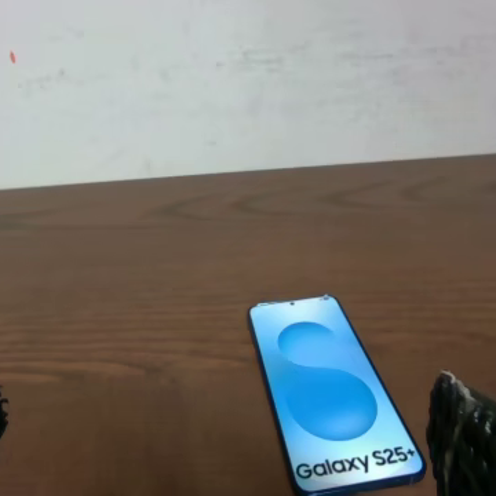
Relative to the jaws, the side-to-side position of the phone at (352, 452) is 7.6 centimeters right.
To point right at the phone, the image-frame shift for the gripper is down.
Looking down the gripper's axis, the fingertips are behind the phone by 10.7 centimeters.
